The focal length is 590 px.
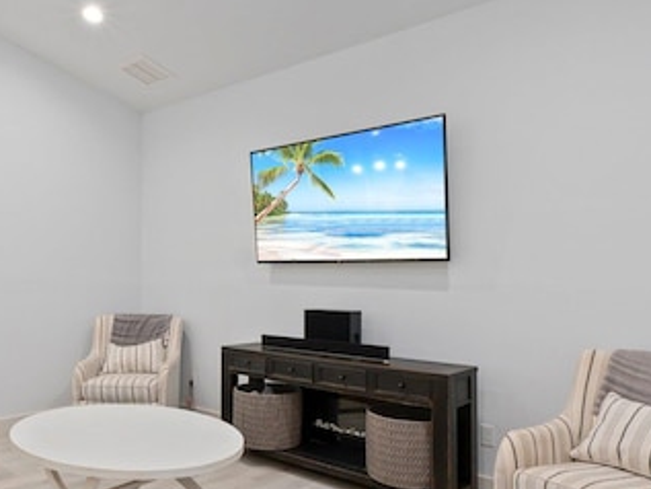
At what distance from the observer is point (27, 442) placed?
7.44 feet

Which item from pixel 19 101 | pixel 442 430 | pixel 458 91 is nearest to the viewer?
pixel 442 430

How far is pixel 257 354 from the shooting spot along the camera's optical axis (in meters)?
3.78

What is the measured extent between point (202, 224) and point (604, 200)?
288 cm

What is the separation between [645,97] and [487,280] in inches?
43.9

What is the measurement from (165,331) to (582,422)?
2.99 metres

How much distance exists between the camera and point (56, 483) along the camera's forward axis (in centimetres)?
242

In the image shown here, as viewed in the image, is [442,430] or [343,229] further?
[343,229]

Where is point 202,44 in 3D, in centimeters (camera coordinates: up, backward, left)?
(141, -414, 89)

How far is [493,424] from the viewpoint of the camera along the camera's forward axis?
134 inches

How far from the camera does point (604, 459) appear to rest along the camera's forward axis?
8.34 feet

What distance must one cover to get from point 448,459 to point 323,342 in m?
1.03

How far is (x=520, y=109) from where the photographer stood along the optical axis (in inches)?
135

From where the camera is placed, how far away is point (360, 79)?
4008 millimetres

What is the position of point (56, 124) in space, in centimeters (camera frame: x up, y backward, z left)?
(100, -461, 224)

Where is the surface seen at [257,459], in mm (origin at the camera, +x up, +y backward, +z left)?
(-1426, -3821, 464)

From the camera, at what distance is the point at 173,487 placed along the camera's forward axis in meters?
3.18

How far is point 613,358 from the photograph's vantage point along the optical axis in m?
2.85

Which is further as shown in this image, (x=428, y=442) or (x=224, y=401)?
(x=224, y=401)

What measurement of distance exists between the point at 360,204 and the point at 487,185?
2.46 feet

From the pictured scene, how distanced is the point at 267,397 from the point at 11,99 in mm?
3036

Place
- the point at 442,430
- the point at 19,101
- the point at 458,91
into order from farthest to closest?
the point at 19,101 → the point at 458,91 → the point at 442,430
